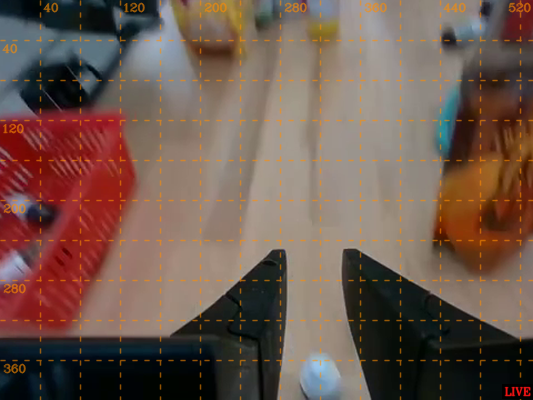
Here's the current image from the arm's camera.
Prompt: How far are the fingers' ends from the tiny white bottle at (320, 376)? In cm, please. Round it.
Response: The fingertips are 7 centimetres from the tiny white bottle at (320, 376).

